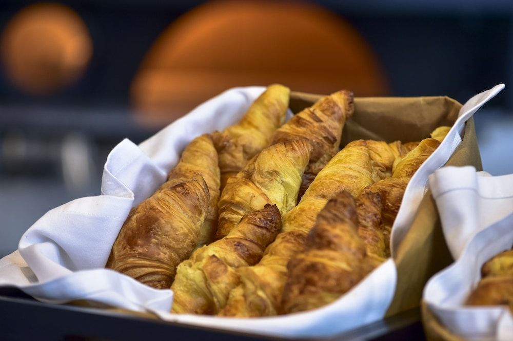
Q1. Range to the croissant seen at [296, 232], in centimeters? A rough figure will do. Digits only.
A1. 57

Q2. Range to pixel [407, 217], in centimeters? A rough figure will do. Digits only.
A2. 57

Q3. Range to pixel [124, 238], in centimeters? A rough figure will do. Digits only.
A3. 62

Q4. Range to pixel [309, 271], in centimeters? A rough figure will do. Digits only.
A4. 51

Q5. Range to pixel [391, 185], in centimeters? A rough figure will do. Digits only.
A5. 59

